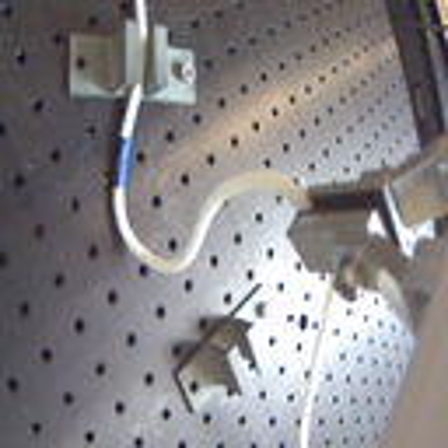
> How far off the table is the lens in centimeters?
22.2
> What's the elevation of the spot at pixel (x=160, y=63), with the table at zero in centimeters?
2.7
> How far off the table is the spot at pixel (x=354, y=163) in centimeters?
0.0
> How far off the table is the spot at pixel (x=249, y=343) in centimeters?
2.7
